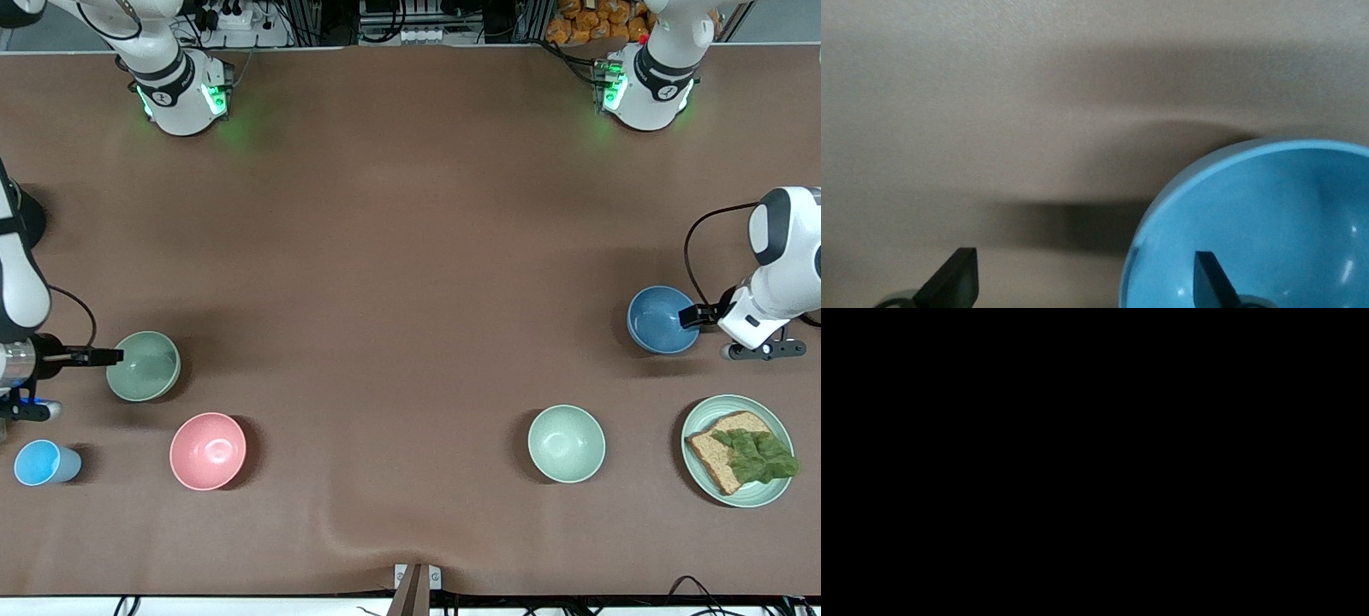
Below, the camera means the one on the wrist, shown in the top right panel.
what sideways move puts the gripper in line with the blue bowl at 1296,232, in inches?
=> Right: 4.2 inches.
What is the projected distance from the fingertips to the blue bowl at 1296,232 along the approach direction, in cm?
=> ~2.7 centimetres.
